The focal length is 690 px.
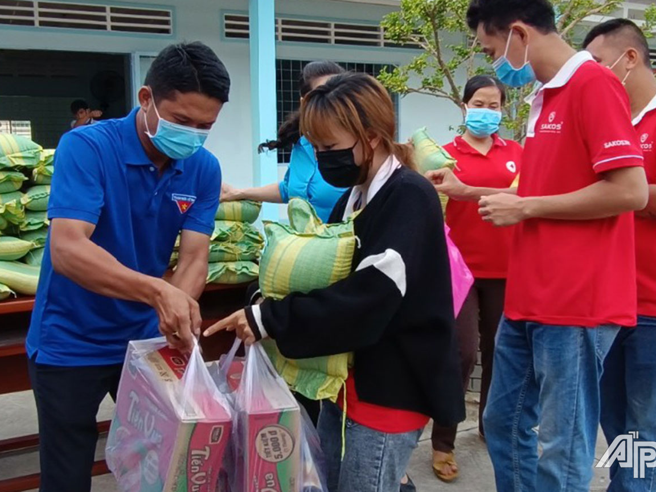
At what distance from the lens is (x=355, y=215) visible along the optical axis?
6.15ft

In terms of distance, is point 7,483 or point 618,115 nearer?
point 618,115

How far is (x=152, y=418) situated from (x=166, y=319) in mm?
263

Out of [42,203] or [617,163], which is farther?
[42,203]

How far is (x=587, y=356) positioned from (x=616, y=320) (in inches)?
5.7

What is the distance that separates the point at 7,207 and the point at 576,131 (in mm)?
2136

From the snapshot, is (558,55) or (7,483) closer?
(558,55)

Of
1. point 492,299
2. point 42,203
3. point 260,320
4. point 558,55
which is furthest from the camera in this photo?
point 492,299

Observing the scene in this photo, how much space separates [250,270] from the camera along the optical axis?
3111 millimetres

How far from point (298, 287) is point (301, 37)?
7.51m

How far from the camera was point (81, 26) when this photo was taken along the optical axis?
7.73 meters

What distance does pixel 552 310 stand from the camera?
2134mm

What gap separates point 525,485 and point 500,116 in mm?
1990

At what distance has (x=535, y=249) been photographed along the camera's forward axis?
2208mm

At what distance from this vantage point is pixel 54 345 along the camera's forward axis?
210 cm

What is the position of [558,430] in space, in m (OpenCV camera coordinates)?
(0.72, 0.58, 2.16)

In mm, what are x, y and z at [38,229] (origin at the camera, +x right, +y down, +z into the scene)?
(-1180, -66, 2887)

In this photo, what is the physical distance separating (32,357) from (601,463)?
2.58 m

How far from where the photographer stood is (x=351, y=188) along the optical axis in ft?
7.04

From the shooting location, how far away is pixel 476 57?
876 centimetres

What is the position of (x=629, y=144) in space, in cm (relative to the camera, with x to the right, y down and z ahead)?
(88, -30, 200)

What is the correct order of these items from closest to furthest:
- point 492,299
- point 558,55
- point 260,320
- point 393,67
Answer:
1. point 260,320
2. point 558,55
3. point 492,299
4. point 393,67

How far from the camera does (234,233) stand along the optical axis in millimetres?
3136
